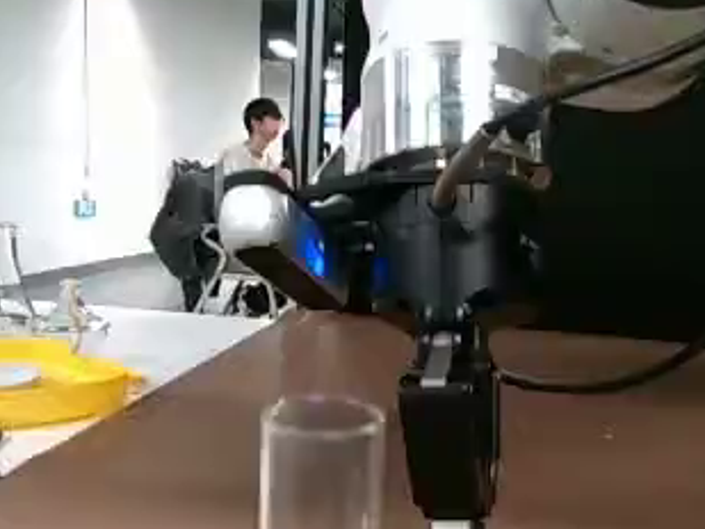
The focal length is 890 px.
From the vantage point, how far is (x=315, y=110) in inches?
50.27

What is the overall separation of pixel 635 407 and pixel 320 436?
0.771 meters

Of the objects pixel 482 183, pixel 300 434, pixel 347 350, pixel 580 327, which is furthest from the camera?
pixel 580 327

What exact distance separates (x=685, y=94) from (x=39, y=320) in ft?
2.893

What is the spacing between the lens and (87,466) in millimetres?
639

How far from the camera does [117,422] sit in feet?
2.453

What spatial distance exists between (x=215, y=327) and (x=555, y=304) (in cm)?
49.0

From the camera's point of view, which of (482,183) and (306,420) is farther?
(482,183)

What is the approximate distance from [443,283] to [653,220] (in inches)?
39.07

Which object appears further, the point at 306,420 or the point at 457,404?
the point at 457,404

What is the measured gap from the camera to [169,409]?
2.608ft

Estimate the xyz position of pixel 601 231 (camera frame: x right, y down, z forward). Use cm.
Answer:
(36.0, -4.7, 126.4)

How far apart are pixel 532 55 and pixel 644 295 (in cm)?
94.6

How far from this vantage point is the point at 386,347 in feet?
3.708

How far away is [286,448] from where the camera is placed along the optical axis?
163 millimetres

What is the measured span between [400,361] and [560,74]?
2.202ft

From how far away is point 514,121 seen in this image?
342mm

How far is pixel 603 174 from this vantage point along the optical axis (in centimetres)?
125.5

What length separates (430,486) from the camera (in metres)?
0.327

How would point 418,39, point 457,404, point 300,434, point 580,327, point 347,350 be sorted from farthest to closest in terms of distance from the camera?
point 580,327, point 347,350, point 418,39, point 457,404, point 300,434

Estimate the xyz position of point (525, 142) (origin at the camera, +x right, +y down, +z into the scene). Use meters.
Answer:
(0.069, -0.048, 0.354)

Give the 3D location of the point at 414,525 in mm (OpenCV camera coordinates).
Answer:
(39, 164, 542)

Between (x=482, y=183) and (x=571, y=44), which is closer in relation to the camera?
(x=482, y=183)
